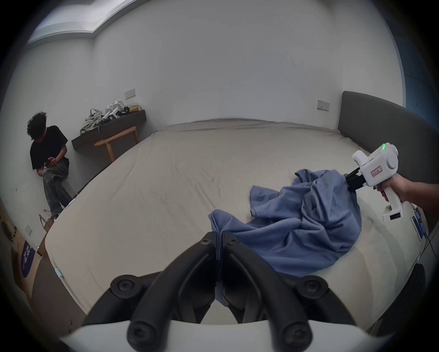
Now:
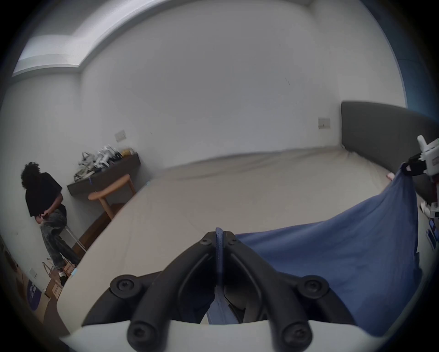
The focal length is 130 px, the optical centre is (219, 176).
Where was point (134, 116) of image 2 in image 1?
[145, 76]
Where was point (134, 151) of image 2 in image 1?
[142, 108]
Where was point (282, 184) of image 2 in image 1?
[272, 140]
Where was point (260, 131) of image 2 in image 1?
[260, 100]
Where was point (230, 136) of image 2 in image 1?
[232, 101]
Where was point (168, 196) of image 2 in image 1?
[171, 141]
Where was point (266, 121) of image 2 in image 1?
[267, 92]
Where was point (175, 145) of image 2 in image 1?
[181, 105]
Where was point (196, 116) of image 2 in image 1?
[204, 80]
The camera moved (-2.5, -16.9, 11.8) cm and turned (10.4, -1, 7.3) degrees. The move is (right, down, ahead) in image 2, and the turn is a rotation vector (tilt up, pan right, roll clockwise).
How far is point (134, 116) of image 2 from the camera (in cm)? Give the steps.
In image 1: (145, 76)
Lens distortion: too large to triangulate
Depth ≈ 107.0 cm
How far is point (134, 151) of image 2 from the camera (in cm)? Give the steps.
In image 1: (142, 108)
Lens distortion: too large to triangulate
Depth ≈ 123.9 cm
